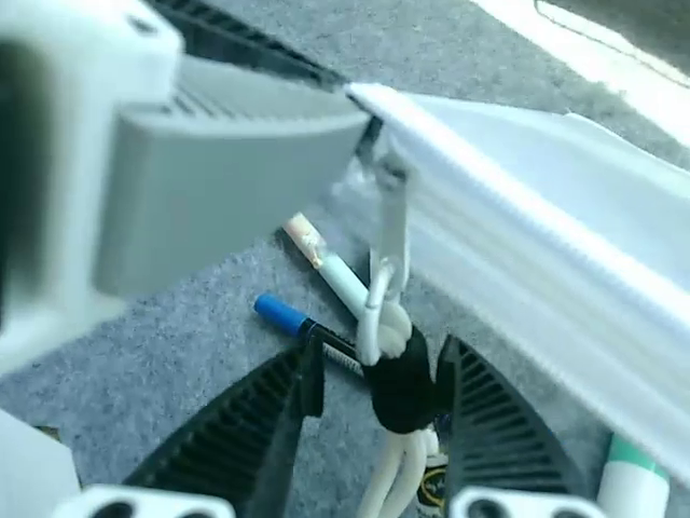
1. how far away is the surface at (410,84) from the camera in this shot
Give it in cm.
32.4 cm.
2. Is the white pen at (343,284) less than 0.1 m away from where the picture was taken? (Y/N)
N.
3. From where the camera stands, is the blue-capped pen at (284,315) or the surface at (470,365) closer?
The surface at (470,365).
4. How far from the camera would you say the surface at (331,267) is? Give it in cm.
22.8 cm.
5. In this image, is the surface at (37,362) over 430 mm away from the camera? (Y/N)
N.
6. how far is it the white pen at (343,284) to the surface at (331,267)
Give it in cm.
1.1 cm.
